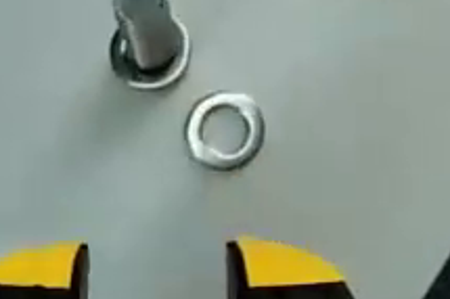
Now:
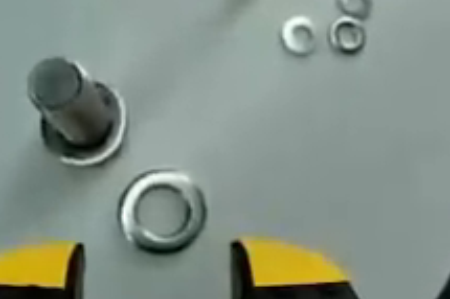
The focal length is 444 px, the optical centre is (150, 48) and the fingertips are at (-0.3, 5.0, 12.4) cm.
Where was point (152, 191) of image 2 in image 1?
[215, 111]
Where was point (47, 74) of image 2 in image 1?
out of view
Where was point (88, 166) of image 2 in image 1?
[156, 89]
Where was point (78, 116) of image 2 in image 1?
[152, 36]
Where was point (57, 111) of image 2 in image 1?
[138, 28]
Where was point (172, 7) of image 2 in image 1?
out of view
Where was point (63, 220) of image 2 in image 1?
[131, 143]
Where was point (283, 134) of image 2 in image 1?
[328, 57]
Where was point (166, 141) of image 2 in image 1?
[225, 64]
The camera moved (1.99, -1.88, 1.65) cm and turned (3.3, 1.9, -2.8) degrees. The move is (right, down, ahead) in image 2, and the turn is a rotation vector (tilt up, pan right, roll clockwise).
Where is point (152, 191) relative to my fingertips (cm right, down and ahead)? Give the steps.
Match in image 1: (215, 111)
Lens distortion: too large to triangulate
Estimated depth ≈ 18.1 cm
Right of the camera ≈ 0.1 cm
Down from the camera ≈ 6.1 cm
Offset = (right, down, depth) − fingertips = (0.1, 6.1, 18.1) − (-0.3, 5.0, 12.4) = (0.4, 1.1, 5.7) cm
Would the fingertips close on that exact spot? no
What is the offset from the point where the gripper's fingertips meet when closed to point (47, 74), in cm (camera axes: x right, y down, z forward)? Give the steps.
Match in image 1: out of view, so can't triangulate
Estimated depth ≈ 13.2 cm
Right of the camera = (x − centre x) × depth / focal length = (47 − 150) × 13.2 / 444 = -3.1 cm
Down from the camera = (y − centre y) × depth / focal length = (74 − 48) × 13.2 / 444 = 0.8 cm
Offset = (right, down, depth) − fingertips = (-3.1, 0.8, 13.2) − (-0.3, 5.0, 12.4) = (-2.8, -4.2, 0.8) cm
Would the fingertips close on that exact spot? no
